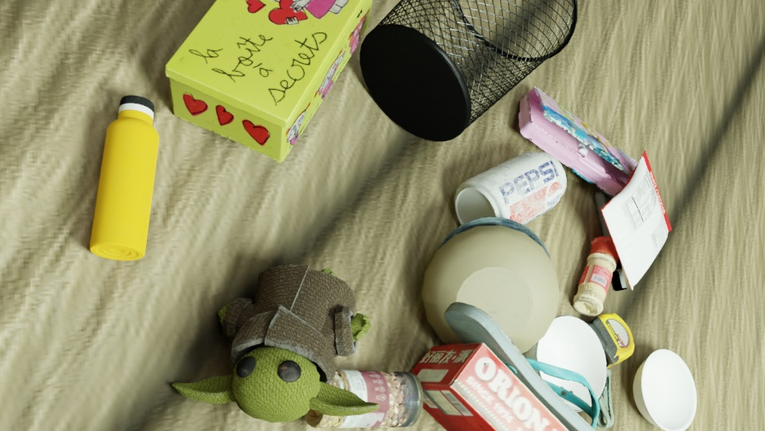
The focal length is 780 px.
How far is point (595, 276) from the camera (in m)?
1.01
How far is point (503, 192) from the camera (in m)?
0.91
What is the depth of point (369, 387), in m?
0.74
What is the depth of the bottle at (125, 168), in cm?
68.5
